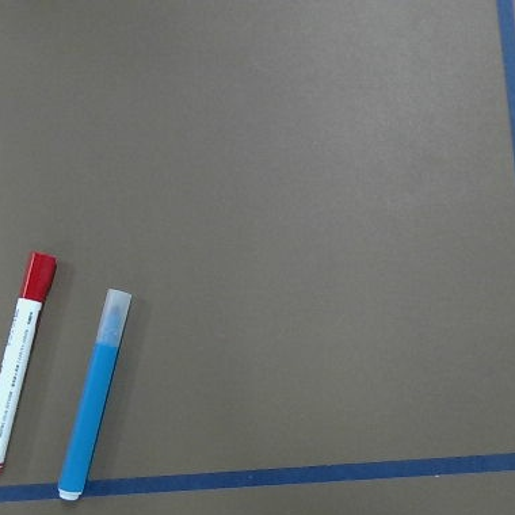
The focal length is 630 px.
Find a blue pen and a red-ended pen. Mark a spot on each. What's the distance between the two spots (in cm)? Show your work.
Blue pen: pixel (83, 439), depth ~ 38.8 cm
Red-ended pen: pixel (41, 264), depth ~ 40.2 cm
Gap in the image plane ~ 11.4 cm
Depth gap = 40.2 - 38.8 = 1.4 cm
Total distance = sqrt(gap in the image plane**2 + depth gap**2) = sqrt(11.4**2 + 1.4**2) = 11.5 cm
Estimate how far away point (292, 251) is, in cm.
39.5
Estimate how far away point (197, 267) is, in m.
0.40
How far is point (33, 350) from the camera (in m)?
0.41
